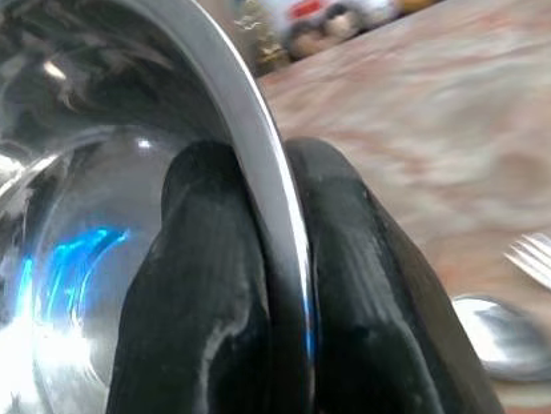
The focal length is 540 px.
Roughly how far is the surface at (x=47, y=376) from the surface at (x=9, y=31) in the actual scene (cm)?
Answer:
Close to 9.3 cm.
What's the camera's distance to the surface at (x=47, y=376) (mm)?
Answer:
Approximately 146 mm.
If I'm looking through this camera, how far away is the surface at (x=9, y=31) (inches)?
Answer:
4.7 in, roughly.
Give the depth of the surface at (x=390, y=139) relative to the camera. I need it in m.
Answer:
I'd estimate 0.574 m.
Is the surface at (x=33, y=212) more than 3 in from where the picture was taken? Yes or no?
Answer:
yes
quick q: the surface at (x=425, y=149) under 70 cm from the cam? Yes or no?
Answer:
yes
